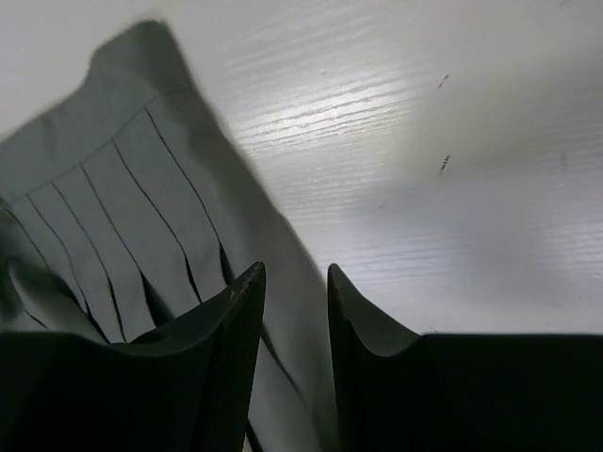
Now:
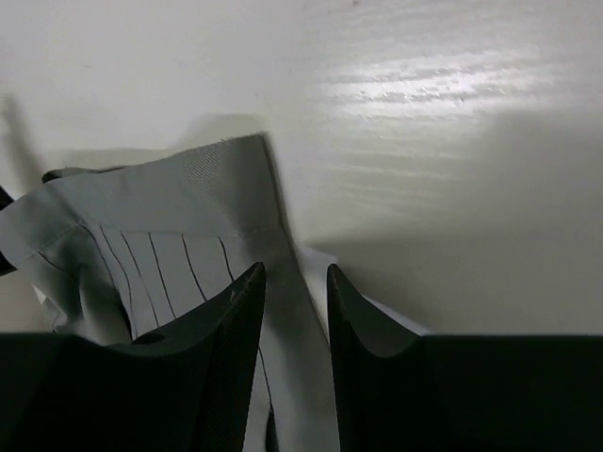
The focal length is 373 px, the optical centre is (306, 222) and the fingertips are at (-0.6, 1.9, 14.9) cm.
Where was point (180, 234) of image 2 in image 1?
[111, 140]
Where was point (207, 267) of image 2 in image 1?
[143, 154]
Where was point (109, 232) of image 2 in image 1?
[39, 194]
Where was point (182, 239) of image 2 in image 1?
[113, 144]
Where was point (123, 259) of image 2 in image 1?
[56, 218]
